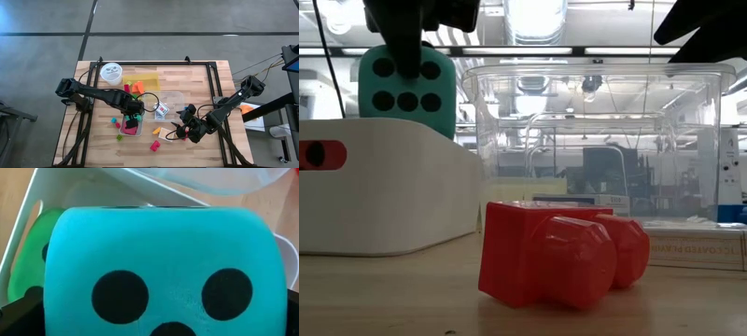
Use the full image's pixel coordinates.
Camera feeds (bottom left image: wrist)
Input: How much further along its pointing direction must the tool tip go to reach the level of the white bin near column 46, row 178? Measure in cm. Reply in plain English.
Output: For the fingertips to be even with the white bin near column 46, row 178, the arm must advance 6.9 centimeters.
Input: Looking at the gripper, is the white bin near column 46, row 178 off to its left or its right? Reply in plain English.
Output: To bring the tool in line with the white bin near column 46, row 178, nudge it left.
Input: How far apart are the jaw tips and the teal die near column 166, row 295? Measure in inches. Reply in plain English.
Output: Distance from the claw tips to the teal die near column 166, row 295 is estimated at 1.5 inches.
